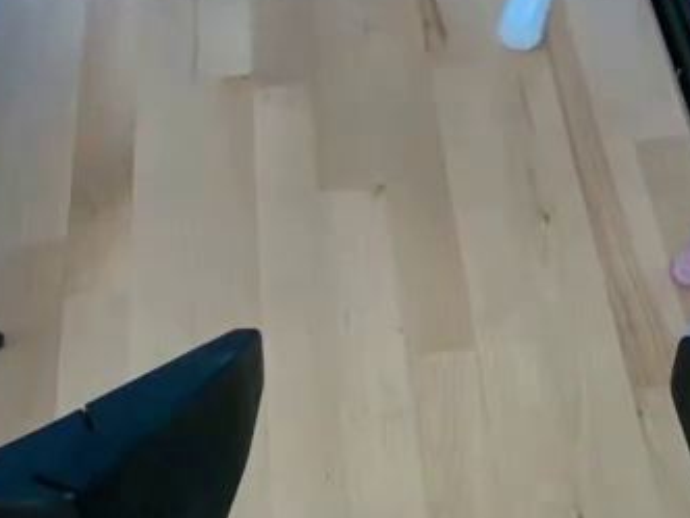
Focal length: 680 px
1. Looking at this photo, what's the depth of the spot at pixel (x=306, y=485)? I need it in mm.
424
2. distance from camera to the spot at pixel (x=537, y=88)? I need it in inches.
20.1
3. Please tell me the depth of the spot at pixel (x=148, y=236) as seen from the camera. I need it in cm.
50.4
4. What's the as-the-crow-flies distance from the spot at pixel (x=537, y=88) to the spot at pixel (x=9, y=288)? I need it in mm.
417
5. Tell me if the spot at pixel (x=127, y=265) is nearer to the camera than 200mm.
nope
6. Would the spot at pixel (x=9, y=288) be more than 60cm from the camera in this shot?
nope
